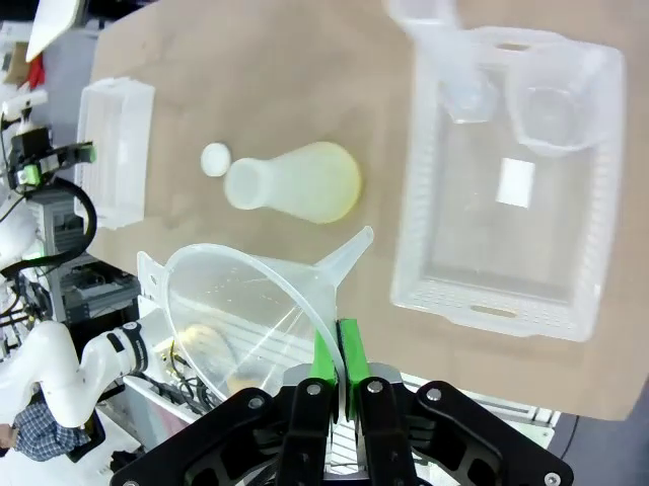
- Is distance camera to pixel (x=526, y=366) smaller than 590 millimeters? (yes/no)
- yes
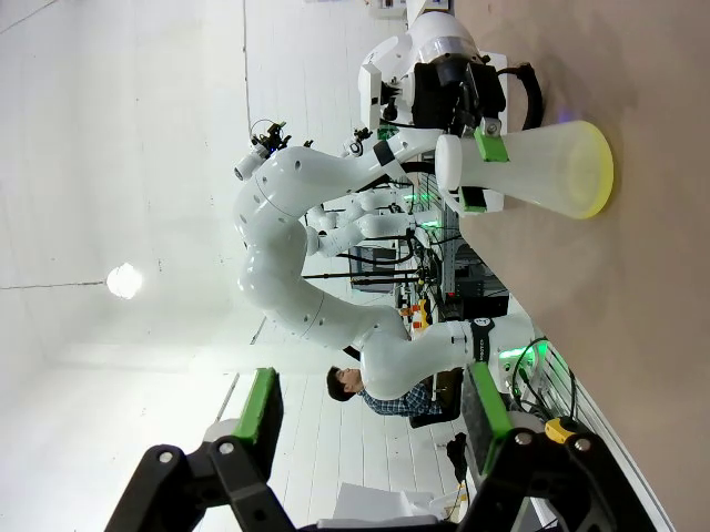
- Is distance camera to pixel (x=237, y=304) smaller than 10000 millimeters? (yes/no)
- yes
